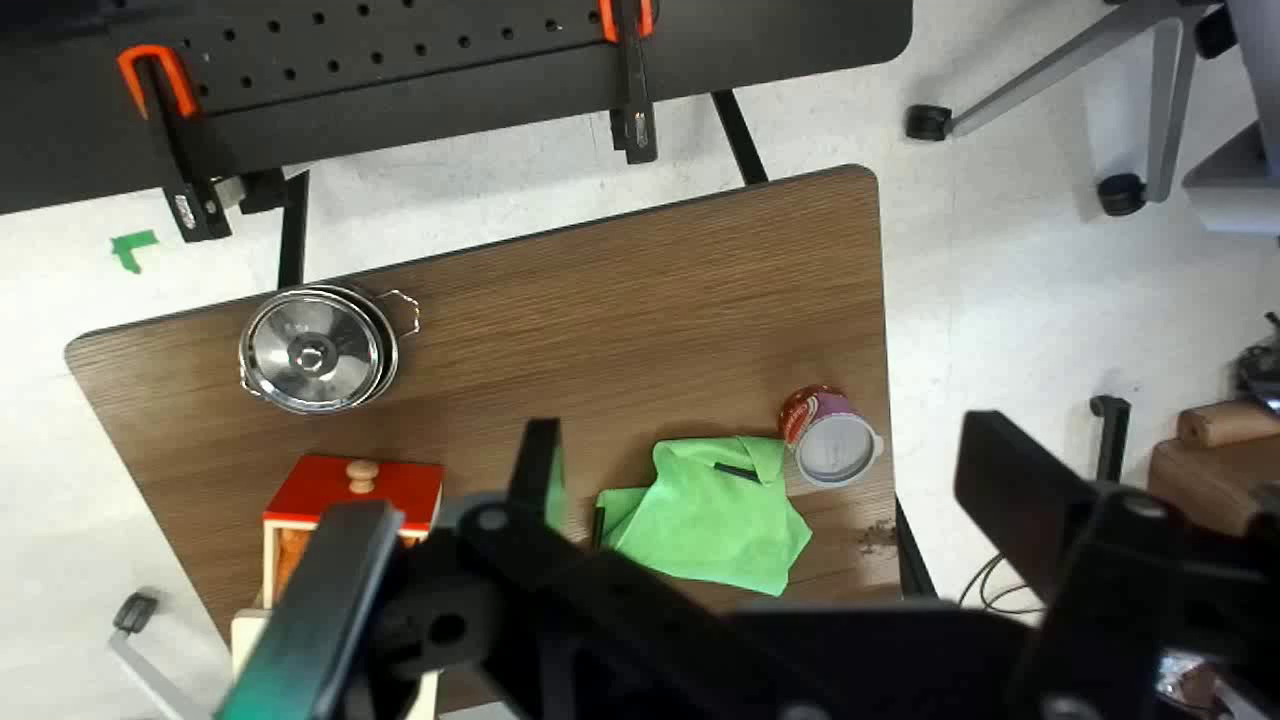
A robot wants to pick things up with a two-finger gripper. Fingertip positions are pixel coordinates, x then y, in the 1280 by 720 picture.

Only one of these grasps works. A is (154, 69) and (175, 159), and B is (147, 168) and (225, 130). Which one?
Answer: B

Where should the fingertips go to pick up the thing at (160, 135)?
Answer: [[152, 156], [218, 134]]

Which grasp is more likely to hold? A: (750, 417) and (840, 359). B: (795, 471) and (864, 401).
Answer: B

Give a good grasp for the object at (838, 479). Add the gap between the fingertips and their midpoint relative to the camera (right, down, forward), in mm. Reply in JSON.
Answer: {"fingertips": [[778, 457], [869, 404]], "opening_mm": 87, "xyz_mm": [154, 58, 615]}

